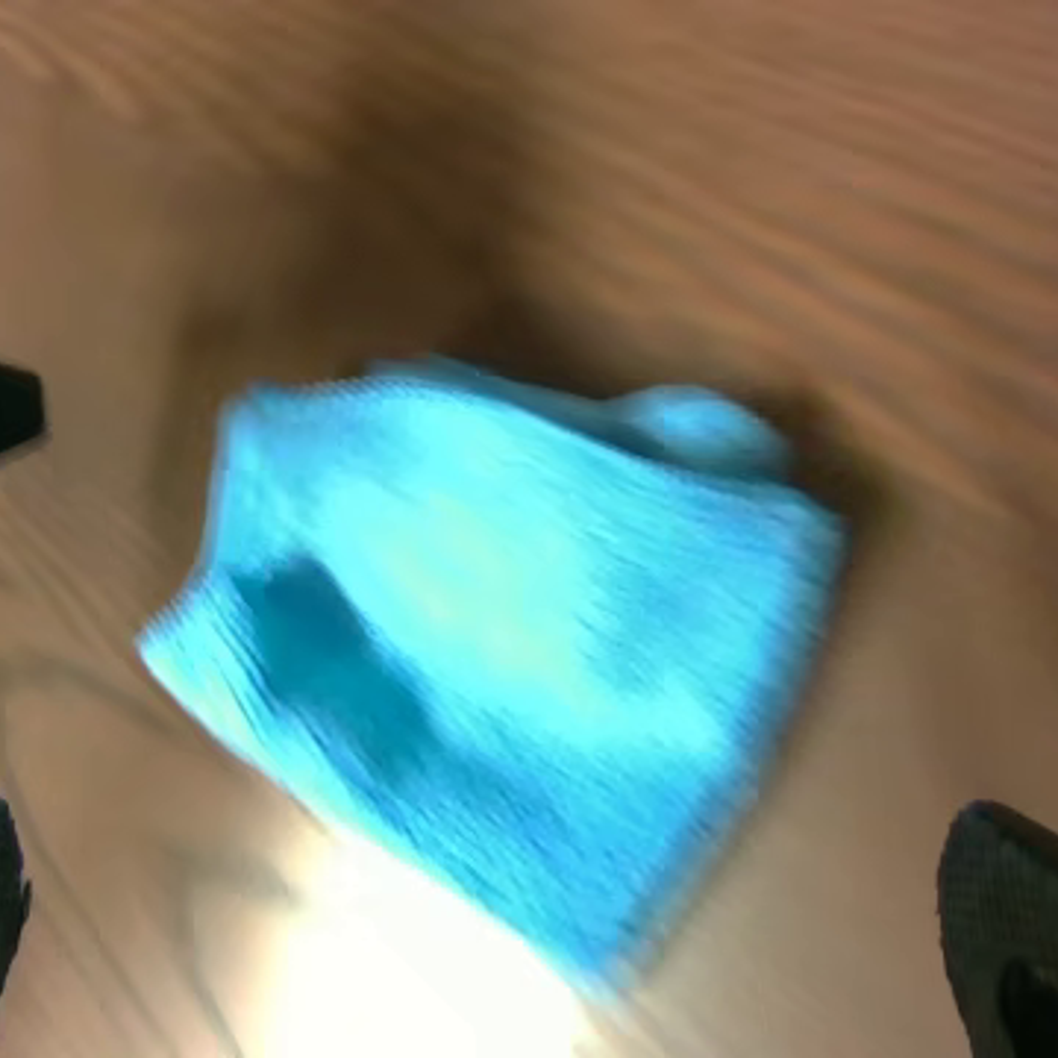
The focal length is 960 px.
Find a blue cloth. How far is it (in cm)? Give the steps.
Position in the image: (492, 621)
Edges: (345, 824), (621, 401)
Size in the image = √((621 − 345)² + (824 − 401)²) = 505 px
Actual size ≈ 13.2 cm
Depth = focal length × actual size / size in the image = 960 × 13.2 / 505 = 25.1 cm
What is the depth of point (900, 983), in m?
0.222
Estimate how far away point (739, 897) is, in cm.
24.0
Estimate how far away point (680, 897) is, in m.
0.245
